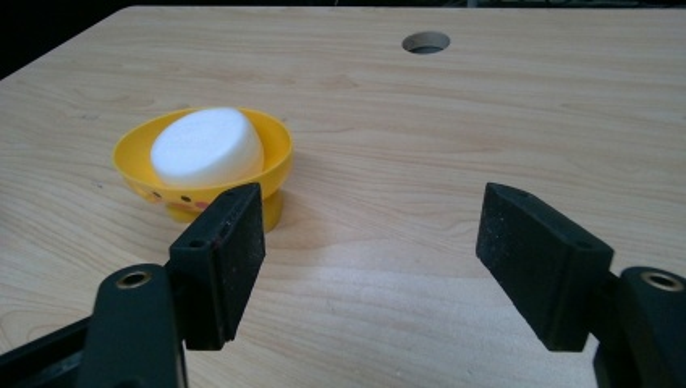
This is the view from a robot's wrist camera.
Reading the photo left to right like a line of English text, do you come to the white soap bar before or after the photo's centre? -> before
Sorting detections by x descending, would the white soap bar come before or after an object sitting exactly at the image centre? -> after
